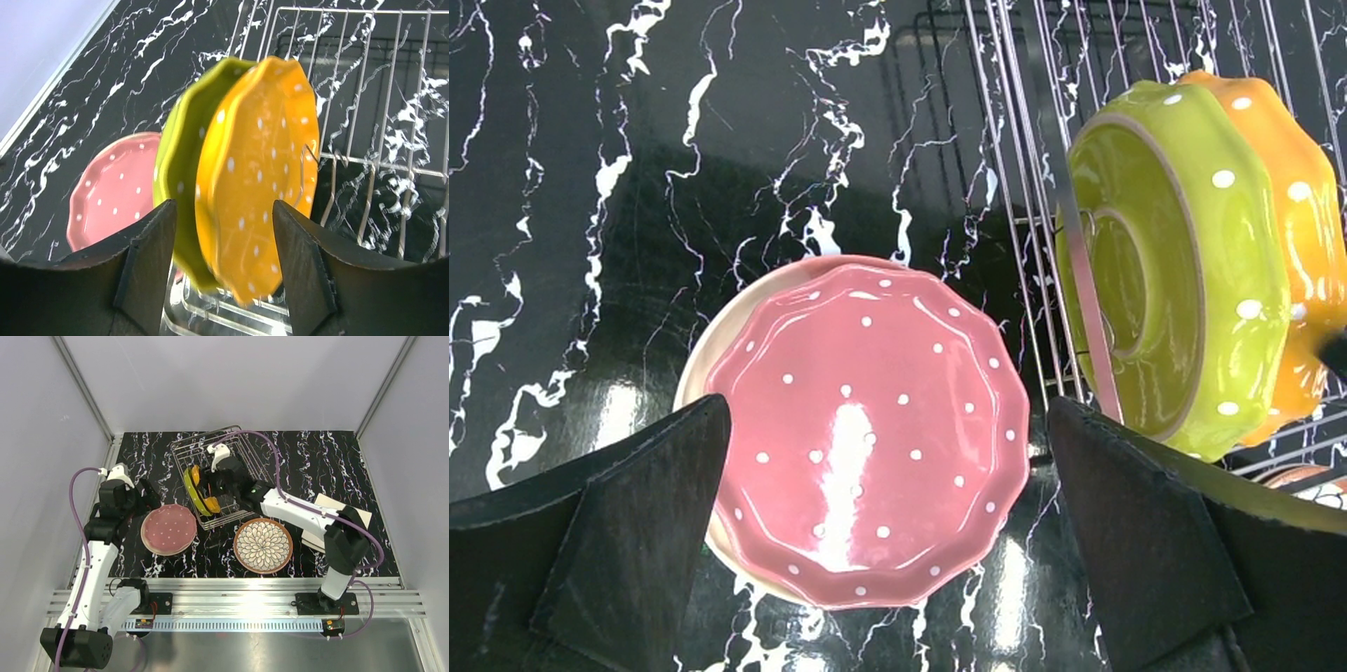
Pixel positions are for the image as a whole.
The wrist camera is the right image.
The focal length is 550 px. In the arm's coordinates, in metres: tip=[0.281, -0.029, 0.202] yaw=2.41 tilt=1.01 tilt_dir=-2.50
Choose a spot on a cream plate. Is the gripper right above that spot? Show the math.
Cream plate: pixel (691, 385)
Where the gripper would land: (802, 406)
Offset right in the picture ≈ -0.061 m
Offset up in the picture ≈ 0.011 m
Picture right, in the arm's axes = (cos(yaw), sin(yaw)) = (cos(2.41), sin(2.41)) = (-0.744, 0.668)
Picture up, in the arm's axes = (-sin(yaw), cos(yaw)) = (-0.668, -0.744)
Move = offset right × picture right + offset up × picture up = -0.061 × (-0.744, 0.668) + 0.011 × (-0.668, -0.744) = (0.038, -0.049) m
Goal = tip + move = (0.281, -0.029) + (0.038, -0.049) = (0.319, -0.078) m
Distance to move = √(0.038² + (-0.049)²) = 0.062 m
Lined up (within 0.02 m)? 0.062 ≥ 0.02, so no
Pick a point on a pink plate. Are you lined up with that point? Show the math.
Pink plate: pixel (863, 434)
Where the gripper would land: (802, 406)
Offset right in the picture ≈ 0.037 m
Offset up in the picture ≈ -0.015 m
Picture right, in the arm's axes = (cos(yaw), sin(yaw)) = (cos(2.41), sin(2.41)) = (-0.744, 0.668)
Picture up, in the arm's axes = (-sin(yaw), cos(yaw)) = (-0.668, -0.744)
Move = offset right × picture right + offset up × picture up = 0.037 × (-0.744, 0.668) + (-0.015) × (-0.668, -0.744) = (-0.018, 0.036) m
Goal = tip + move = (0.281, -0.029) + (-0.018, 0.036) = (0.263, 0.007) m
Distance to move = √((-0.018)² + 0.036²) = 0.040 m
Lined up (within 0.02 m)? 0.040 ≥ 0.02, so no
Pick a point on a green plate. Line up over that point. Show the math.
Green plate: pixel (1152, 280)
Where the gripper would land: (802, 406)
Offset right in the picture ≈ 0.139 m
Offset up in the picture ≈ 0.059 m
Picture right, in the arm's axes = (cos(yaw), sin(yaw)) = (cos(2.41), sin(2.41)) = (-0.744, 0.668)
Picture up, in the arm's axes = (-sin(yaw), cos(yaw)) = (-0.668, -0.744)
Move = offset right × picture right + offset up × picture up = 0.139 × (-0.744, 0.668) + 0.059 × (-0.668, -0.744) = (-0.143, 0.049) m
Goal = tip + move = (0.281, -0.029) + (-0.143, 0.049) = (0.138, 0.020) m
Distance to move = √((-0.143)² + 0.049²) = 0.151 m
Lined up already (within 0.02 m)? 0.151 ≥ 0.02, so no
